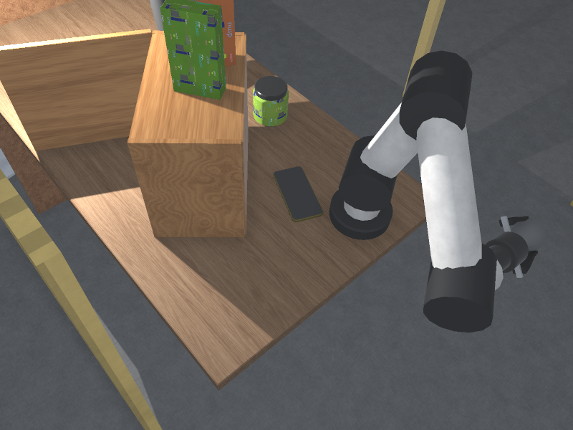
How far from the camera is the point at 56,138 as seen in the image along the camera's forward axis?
3.870 ft

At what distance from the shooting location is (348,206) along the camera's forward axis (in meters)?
1.059

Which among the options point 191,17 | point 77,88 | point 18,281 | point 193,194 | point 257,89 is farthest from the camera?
point 18,281

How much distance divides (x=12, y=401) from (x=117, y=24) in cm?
123.7

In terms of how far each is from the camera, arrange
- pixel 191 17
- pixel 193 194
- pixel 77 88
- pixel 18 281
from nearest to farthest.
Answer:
pixel 191 17 < pixel 193 194 < pixel 77 88 < pixel 18 281

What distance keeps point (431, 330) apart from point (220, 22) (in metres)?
1.389

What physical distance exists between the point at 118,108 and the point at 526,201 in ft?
5.924

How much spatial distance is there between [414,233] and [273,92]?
1.098 meters

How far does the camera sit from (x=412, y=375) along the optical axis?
5.612 ft

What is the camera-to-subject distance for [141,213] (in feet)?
3.596

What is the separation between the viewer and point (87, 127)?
3.867 ft

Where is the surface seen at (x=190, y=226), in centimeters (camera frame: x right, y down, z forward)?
(-19.8, 2.4, 103.4)

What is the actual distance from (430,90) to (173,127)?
43.1 cm

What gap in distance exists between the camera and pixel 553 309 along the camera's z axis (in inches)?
74.41

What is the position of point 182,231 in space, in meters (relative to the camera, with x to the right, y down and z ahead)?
(-0.218, 0.035, 1.047)

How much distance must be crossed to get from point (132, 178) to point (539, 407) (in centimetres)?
149.0

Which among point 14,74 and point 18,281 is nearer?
point 14,74

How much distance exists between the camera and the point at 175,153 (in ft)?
2.834

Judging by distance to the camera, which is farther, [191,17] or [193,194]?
[193,194]

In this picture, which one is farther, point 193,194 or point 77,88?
point 77,88

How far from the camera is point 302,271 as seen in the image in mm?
1023

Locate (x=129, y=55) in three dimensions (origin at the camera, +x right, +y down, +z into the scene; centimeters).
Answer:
(-33.4, -34.0, 106.5)

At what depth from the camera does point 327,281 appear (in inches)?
39.86
